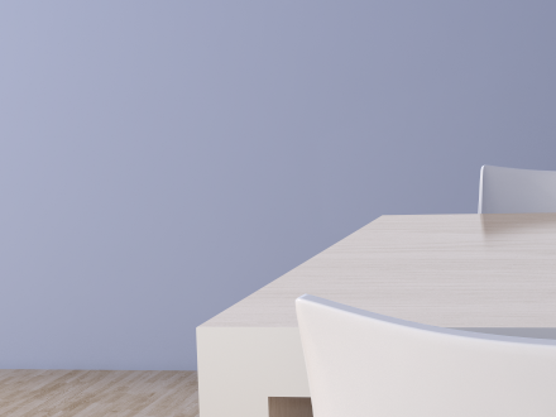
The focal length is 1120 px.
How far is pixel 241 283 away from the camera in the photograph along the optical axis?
3.95 metres

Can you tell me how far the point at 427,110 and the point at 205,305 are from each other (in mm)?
1041

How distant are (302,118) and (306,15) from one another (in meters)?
0.35

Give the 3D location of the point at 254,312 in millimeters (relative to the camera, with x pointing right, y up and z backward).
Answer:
(-23, -106, -1156)

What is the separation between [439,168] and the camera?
3727 millimetres

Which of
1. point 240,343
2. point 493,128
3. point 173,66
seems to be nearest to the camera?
point 240,343

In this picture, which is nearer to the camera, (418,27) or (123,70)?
(418,27)

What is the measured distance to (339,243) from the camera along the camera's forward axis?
1.68 m

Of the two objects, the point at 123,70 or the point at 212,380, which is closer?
the point at 212,380

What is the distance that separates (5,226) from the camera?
4.17m

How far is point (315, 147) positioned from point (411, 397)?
10.1ft

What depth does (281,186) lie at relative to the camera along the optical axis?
388cm

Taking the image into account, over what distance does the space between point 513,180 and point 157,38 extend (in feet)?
6.57

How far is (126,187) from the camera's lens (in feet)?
13.2

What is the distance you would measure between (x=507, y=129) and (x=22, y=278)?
71.7 inches

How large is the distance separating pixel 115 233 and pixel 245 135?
1.94 feet

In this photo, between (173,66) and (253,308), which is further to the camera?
(173,66)

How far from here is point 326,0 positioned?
148 inches

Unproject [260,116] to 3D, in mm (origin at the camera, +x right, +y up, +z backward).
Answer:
(-57, 316, -3874)

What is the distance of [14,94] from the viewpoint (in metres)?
4.11

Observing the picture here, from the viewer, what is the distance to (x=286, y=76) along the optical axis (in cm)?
383

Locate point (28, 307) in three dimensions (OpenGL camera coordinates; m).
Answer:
(-0.89, -0.35, -4.18)

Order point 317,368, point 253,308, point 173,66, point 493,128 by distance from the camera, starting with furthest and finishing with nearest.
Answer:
point 173,66
point 493,128
point 253,308
point 317,368
